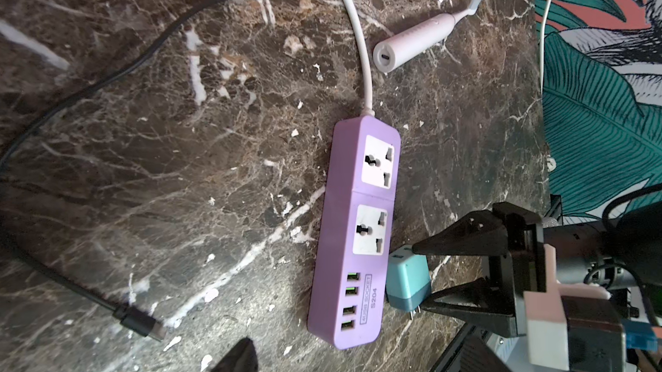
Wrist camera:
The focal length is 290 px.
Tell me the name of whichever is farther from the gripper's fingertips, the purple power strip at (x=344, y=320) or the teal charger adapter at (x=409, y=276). teal charger adapter
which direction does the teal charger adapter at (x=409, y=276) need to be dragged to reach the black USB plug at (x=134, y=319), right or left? left
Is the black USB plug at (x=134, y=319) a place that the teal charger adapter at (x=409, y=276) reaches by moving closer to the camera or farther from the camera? closer
